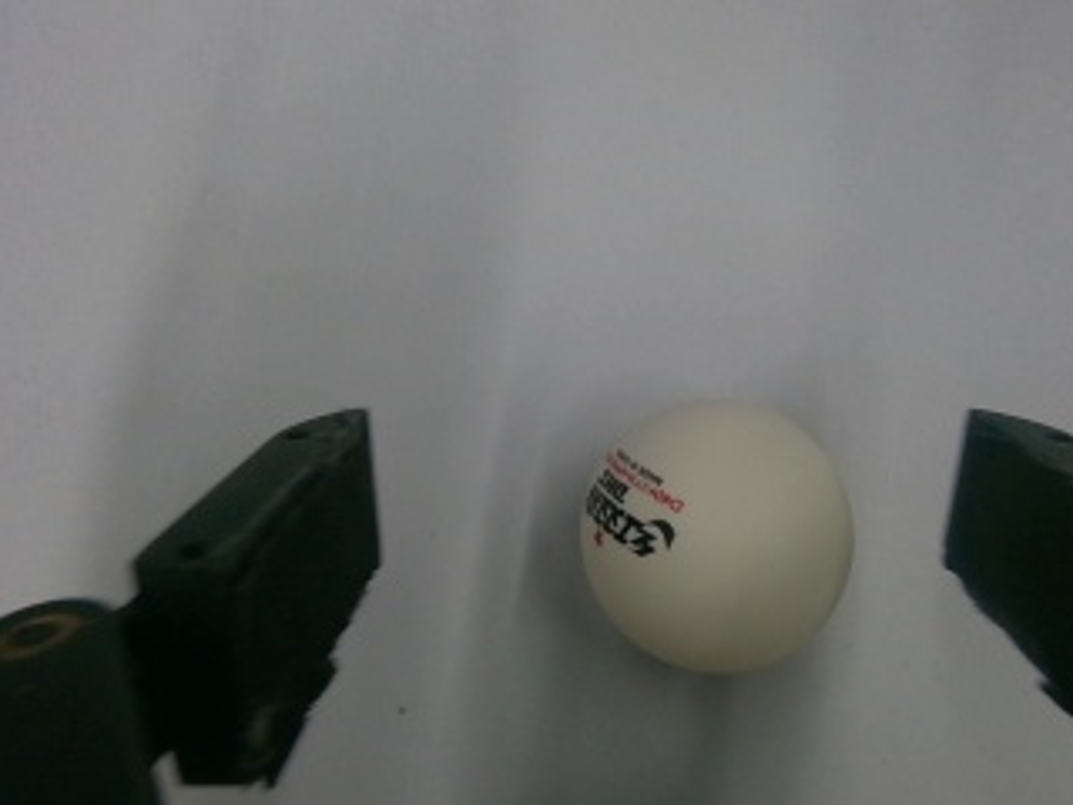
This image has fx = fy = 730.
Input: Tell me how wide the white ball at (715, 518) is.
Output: 3.8 cm or so.
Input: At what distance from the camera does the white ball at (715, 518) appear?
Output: I'd say 9.5 cm.
